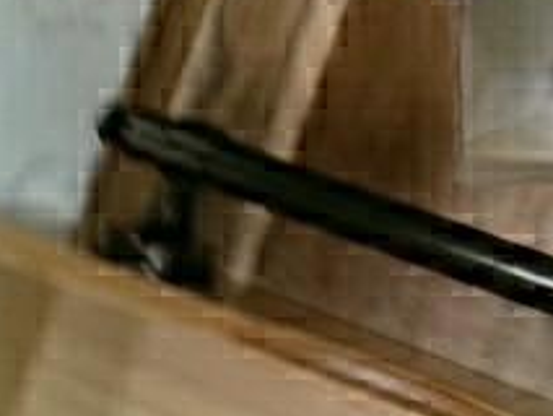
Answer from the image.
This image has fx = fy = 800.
<question>I need the actual distance from the surface at 141,198 to the surface at 377,321, not the on-screen one.</question>
<answer>5.0 in</answer>
<question>I need the actual distance from the surface at 92,204 to the surface at 97,269, not the on-screen one.</question>
<answer>4.6 in</answer>
<question>I need the actual distance from the surface at 328,334 to the surface at 159,305, not the on-screen one.</question>
<answer>3.8 in</answer>
<question>From where this photo was taken, how far away is the surface at 159,305?</question>
<answer>11.8 in</answer>
<question>How far does the surface at 92,204 lie from the point of view of this shot?</question>
<answer>16.2 in</answer>
<question>The surface at 97,269 and the surface at 377,321: which one is nearer to the camera?</question>
<answer>the surface at 97,269</answer>
<question>Need depth of the surface at 19,141 from the camera.</question>
<answer>17.1 in</answer>
